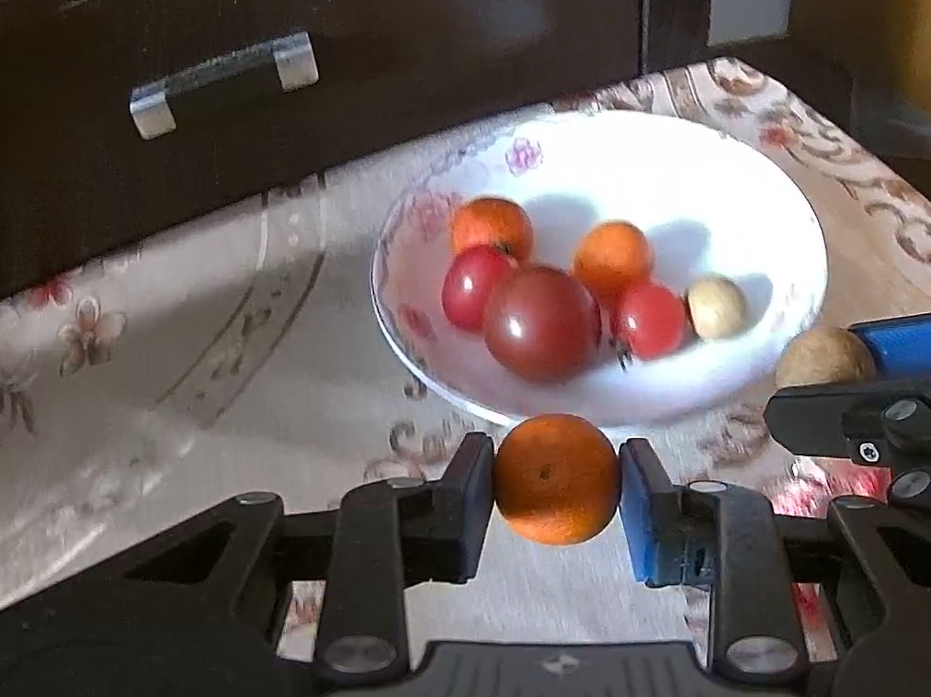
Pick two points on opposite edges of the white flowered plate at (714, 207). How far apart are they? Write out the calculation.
Actual size ≈ 17.8 cm
Edge pixels: (376, 251), (824, 290)
Size in the image = sqrt((824 - 376)^2 + (290 - 251)^2) = 450 px
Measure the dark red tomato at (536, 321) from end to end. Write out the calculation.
Actual size ≈ 4.2 cm
Edge pixels: (488, 302), (598, 347)
Size in the image = sqrt((598 - 488)^2 + (347 - 302)^2) = 119 px
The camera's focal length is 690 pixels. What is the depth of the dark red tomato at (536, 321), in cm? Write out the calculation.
Depth = focal length * actual size / size in the image = 690 * 4.2 / 119 = 24.4 cm
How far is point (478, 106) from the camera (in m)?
0.36
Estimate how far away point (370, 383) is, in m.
0.27
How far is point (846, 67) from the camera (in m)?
0.84
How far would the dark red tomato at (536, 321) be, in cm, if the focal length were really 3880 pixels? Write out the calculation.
Depth = focal length * actual size / size in the image = 3880 * 4.2 / 119 = 136.9 cm
